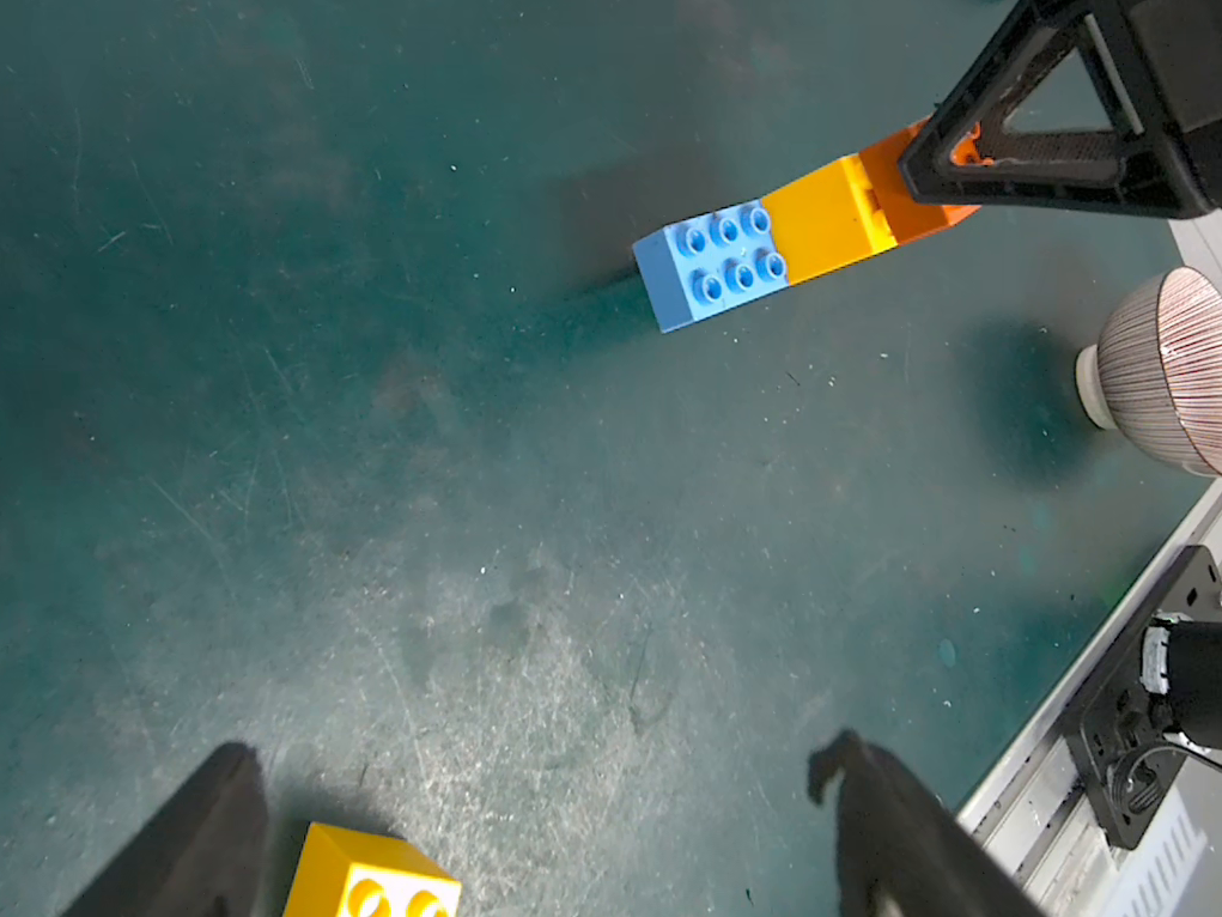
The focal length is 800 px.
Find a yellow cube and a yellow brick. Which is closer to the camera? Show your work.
Yellow cube: at (371, 897), depth ~ 19.0 cm
Yellow brick: at (826, 214), depth ~ 26.8 cm
Compare the depths: 19.0 < 26.8
Closer: yellow cube
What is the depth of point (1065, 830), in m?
0.394
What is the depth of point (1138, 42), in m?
0.171
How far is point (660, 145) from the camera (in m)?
0.348
